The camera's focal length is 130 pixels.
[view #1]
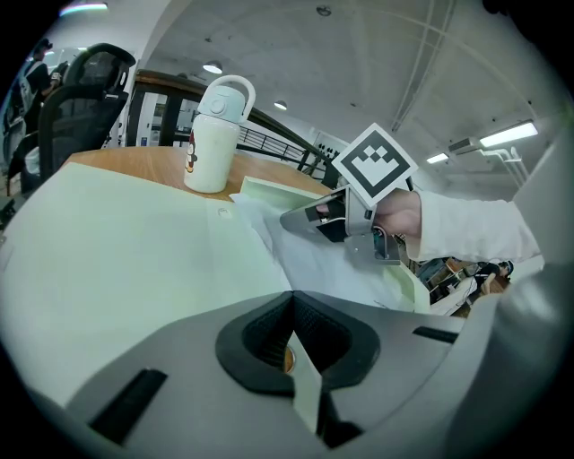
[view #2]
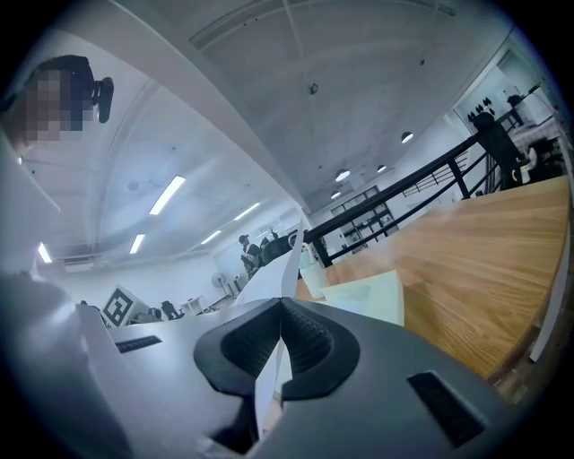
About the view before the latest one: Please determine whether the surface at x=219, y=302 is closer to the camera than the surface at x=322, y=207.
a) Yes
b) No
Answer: a) Yes
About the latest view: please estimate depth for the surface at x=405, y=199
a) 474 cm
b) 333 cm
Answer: a) 474 cm
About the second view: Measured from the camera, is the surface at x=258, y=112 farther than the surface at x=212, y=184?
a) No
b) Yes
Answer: a) No
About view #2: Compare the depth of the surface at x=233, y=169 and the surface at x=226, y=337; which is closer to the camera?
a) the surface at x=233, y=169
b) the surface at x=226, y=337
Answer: b) the surface at x=226, y=337
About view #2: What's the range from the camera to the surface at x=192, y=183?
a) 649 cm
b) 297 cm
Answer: b) 297 cm
